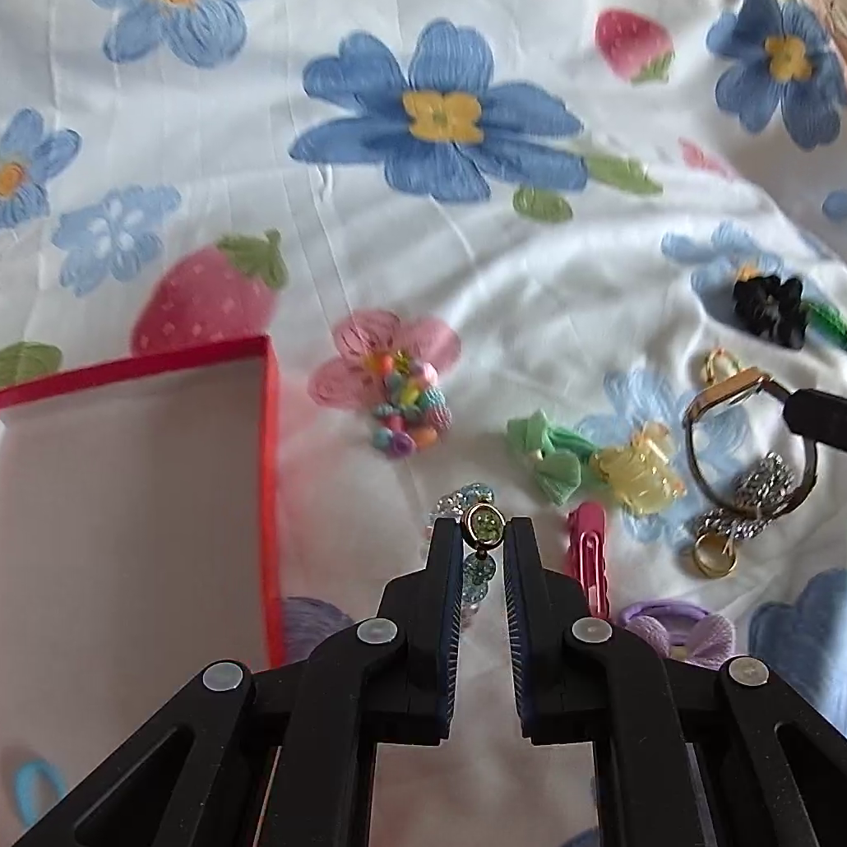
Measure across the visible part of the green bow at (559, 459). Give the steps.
True size ≈ 4.2 cm
Endpoints: (519, 419), (582, 482)
Size in the image = √((582 - 519)² + (482 - 419)²) = 89 px
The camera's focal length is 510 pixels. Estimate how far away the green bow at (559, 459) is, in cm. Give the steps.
Distance = focal length · true size / size in the image = 510 · 4.2 / 89 = 24.1 cm
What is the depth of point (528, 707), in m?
0.069
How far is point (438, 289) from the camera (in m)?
0.302
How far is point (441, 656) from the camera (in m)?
0.077
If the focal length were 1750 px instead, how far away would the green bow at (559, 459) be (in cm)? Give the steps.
Distance = focal length · true size / size in the image = 1750 · 4.2 / 89 = 82.6 cm
